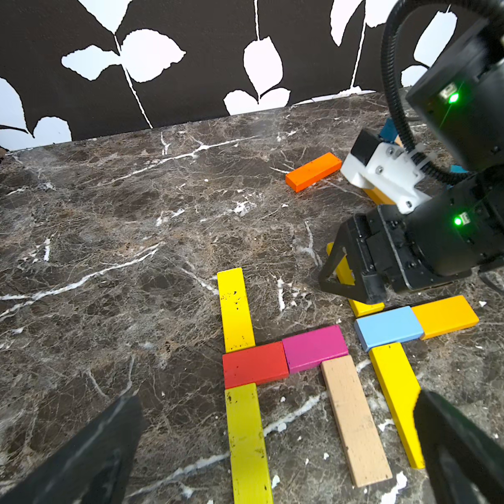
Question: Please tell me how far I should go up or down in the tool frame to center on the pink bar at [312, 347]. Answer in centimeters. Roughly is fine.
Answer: The up/down offset of the pink bar at [312, 347] from the tool axis, in gripper coordinates, is 12 centimeters down.

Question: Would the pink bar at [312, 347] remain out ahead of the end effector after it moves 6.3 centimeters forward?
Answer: Yes.

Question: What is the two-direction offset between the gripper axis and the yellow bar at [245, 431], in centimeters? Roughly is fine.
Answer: You'd move 2 centimeters to the left and 15 centimeters down.

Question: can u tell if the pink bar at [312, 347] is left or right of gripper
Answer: Right for the pink bar at [312, 347].

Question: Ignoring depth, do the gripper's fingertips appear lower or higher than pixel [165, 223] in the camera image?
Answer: In the camera image, the gripper's fingertips appear lower than pixel [165, 223].

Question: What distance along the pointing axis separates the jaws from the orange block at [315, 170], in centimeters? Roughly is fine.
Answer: 37 centimeters or so.

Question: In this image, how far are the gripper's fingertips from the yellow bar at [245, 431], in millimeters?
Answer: Looks like 173 millimeters.

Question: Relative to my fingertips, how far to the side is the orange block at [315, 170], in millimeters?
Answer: It comes to 65 millimeters to the right.

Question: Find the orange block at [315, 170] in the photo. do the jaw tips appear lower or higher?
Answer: In the photo, the jaw tips appear lower than the orange block at [315, 170].

